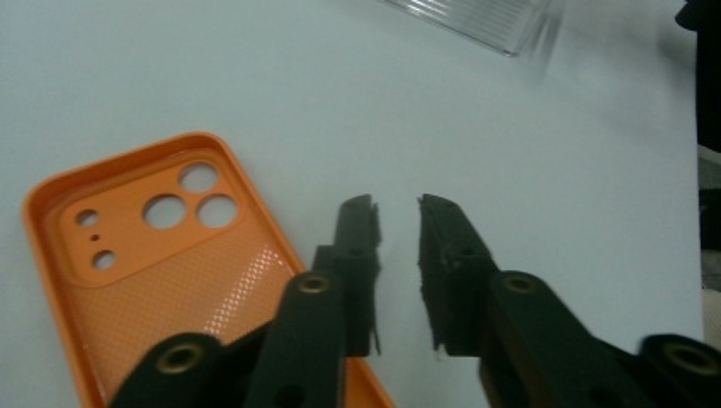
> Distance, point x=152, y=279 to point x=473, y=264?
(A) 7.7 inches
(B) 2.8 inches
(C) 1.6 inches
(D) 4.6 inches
(D) 4.6 inches
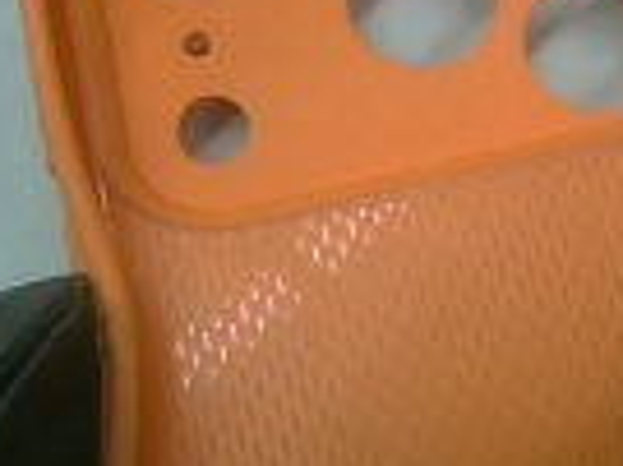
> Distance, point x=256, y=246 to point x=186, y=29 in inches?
0.9 inches
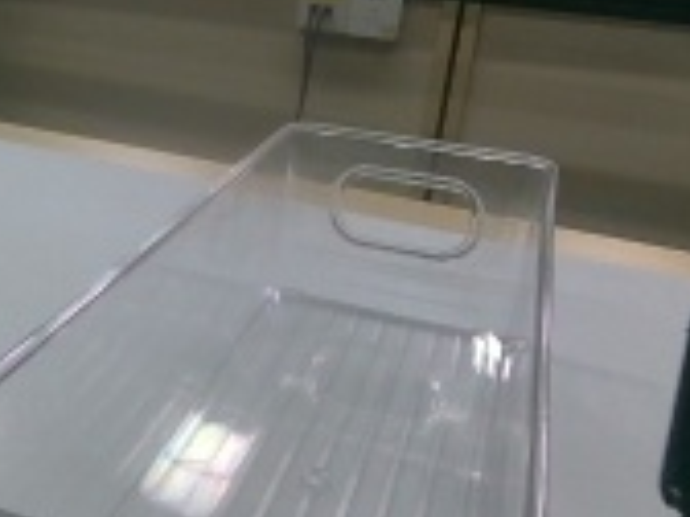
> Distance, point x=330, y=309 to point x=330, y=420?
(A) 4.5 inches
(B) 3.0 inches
(B) 3.0 inches
